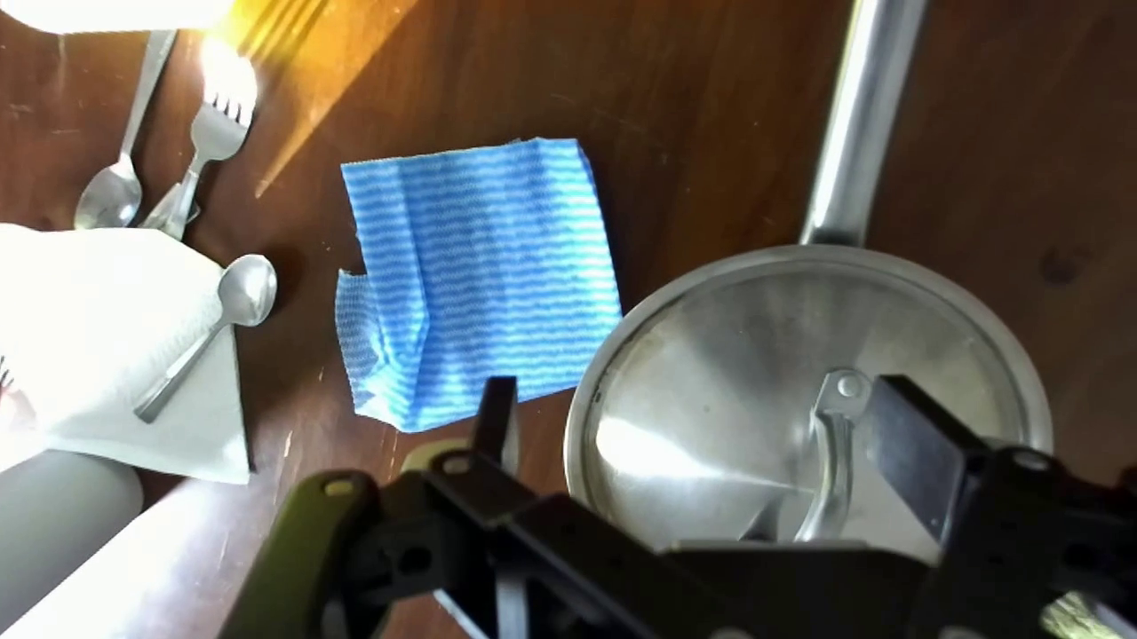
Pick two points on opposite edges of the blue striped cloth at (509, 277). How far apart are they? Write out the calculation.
True size: about 15.8 cm
Endpoints: (335, 305), (613, 261)
Apparent size = sqrt((613 - 335)^2 + (305 - 261)^2) = 281 px
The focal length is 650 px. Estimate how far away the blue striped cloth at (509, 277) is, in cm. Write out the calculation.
Depth = focal length * true size / apparent size = 650 * 15.8 / 281 = 36.5 cm
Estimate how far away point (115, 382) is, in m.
0.411
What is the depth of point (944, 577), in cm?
7.9
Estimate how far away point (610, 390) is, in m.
0.278
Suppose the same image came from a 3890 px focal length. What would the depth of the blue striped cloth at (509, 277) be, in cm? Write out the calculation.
Depth = focal length * true size / apparent size = 3890 * 15.8 / 281 = 218.7 cm
